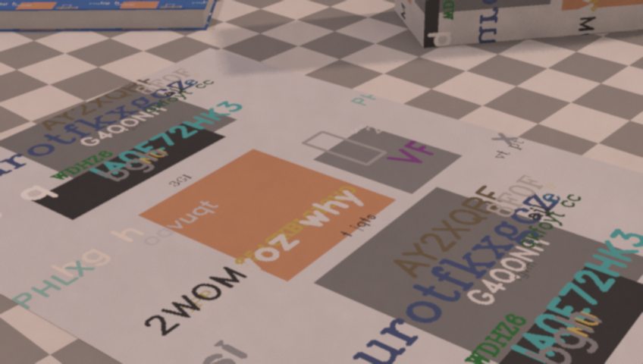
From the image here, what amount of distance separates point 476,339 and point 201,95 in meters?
0.218

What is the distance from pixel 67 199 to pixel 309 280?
0.114m

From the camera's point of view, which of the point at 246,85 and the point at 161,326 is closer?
the point at 161,326

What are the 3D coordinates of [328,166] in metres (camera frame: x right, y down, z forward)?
(0.003, -0.007, 0.397)

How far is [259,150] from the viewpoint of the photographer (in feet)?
1.347

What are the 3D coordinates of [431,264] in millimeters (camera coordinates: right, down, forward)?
(39, 29, 333)

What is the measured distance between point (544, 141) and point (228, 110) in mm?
148

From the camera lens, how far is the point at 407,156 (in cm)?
40.4

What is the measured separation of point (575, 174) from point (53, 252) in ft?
0.691

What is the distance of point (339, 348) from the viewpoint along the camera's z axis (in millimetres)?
293

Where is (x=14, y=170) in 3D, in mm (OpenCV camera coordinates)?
(-130, -5, 398)

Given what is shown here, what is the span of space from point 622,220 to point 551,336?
0.080 meters

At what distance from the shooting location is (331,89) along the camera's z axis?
466mm

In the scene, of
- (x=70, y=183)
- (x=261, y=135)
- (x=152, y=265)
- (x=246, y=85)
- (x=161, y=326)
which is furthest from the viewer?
(x=246, y=85)

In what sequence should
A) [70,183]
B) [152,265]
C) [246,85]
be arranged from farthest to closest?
1. [246,85]
2. [70,183]
3. [152,265]

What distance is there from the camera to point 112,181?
1.273ft

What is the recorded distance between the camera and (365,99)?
455mm

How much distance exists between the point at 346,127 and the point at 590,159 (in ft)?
0.356

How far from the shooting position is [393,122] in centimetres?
43.3

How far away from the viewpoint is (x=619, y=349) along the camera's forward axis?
291mm

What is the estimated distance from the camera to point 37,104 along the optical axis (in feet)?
1.498

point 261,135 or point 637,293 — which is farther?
point 261,135

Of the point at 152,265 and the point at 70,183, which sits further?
the point at 70,183
